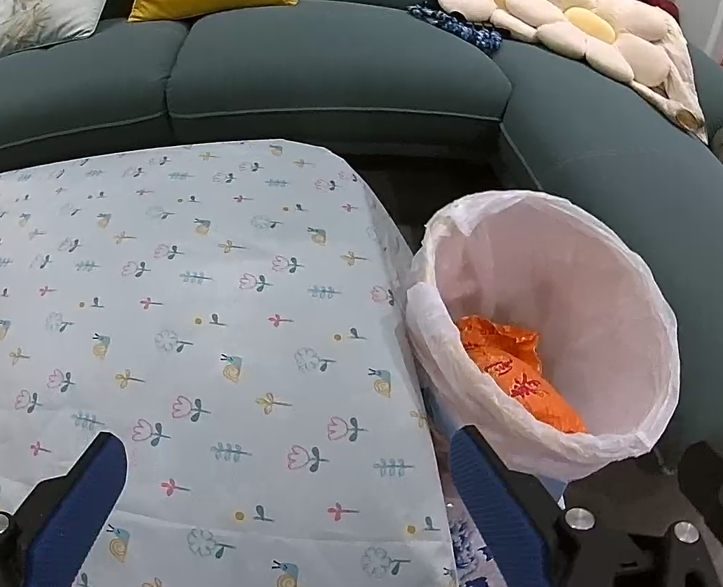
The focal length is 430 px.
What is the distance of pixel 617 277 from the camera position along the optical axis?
0.38m

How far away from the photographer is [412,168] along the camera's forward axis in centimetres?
117.8

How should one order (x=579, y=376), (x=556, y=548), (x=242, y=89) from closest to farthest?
(x=556, y=548) < (x=579, y=376) < (x=242, y=89)

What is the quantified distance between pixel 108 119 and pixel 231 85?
24.6 cm

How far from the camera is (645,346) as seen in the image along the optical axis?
33.5 centimetres

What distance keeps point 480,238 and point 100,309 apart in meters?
0.33

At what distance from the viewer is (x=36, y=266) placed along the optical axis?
0.956 ft

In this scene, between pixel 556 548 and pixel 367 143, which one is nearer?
pixel 556 548

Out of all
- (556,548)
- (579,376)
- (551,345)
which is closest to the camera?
(556,548)

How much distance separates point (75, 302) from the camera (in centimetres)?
27.7

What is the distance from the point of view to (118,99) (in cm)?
65.9

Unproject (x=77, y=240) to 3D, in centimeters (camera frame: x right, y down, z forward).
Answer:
(-24.5, -5.0, 31.6)

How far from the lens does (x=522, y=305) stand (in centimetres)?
47.7

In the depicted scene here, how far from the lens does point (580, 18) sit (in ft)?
3.23

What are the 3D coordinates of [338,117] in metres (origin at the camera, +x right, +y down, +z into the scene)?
(-0.035, -0.338, 0.779)

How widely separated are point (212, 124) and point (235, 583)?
2.489 feet

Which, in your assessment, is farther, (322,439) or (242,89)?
(242,89)

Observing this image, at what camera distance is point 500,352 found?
399 millimetres

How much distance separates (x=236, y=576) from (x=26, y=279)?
291 mm

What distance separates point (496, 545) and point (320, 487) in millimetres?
165

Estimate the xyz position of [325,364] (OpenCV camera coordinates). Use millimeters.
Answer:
(-23, 46, 279)

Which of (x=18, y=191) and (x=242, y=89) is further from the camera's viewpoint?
(x=242, y=89)

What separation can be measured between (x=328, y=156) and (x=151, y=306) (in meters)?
0.24
